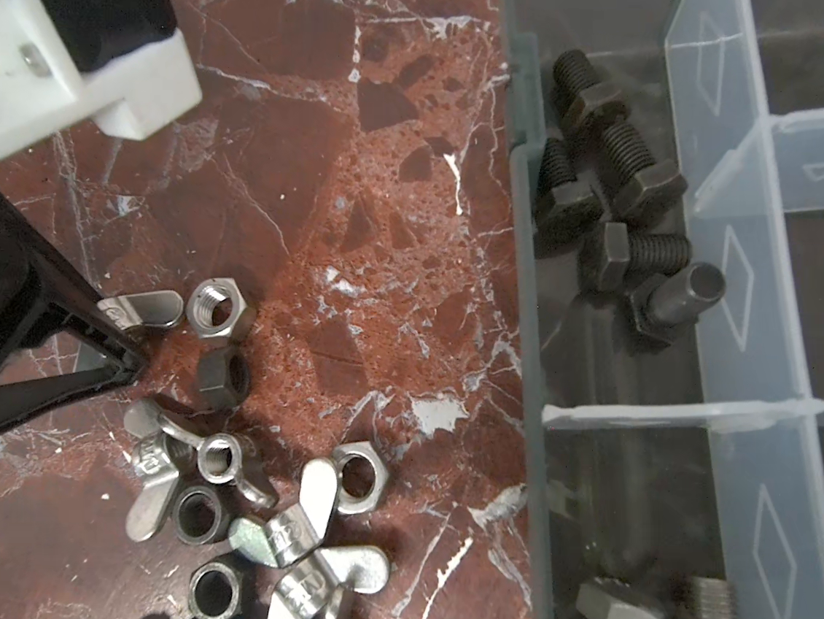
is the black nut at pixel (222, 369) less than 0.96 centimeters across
No
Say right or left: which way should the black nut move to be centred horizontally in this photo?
Right
